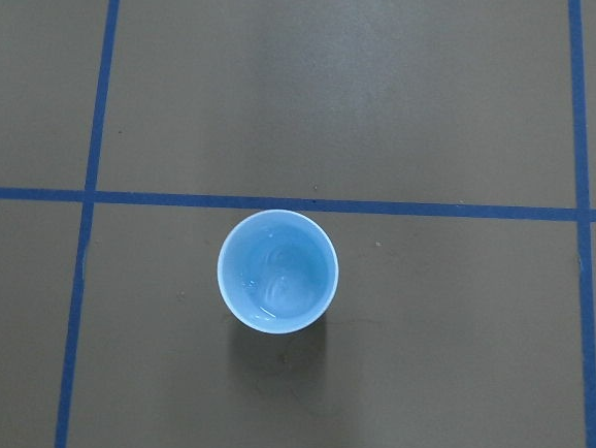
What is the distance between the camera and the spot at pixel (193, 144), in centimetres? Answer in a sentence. The range from the camera to the spot at pixel (193, 144) is 40.0 centimeters.
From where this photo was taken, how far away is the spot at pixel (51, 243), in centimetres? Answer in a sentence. The spot at pixel (51, 243) sits 39.3 centimeters from the camera.
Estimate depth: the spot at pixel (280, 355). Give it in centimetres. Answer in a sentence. The distance between the camera and the spot at pixel (280, 355) comes out to 37.0 centimeters.
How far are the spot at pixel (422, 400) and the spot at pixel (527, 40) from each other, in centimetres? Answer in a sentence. The segment joining the spot at pixel (422, 400) and the spot at pixel (527, 40) has a length of 30.5 centimeters.
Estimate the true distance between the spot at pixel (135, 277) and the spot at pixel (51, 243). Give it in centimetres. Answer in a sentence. The spot at pixel (135, 277) and the spot at pixel (51, 243) sit about 7.9 centimeters from each other.
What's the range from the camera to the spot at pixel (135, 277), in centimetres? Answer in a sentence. The distance from the camera to the spot at pixel (135, 277) is 38.5 centimeters.
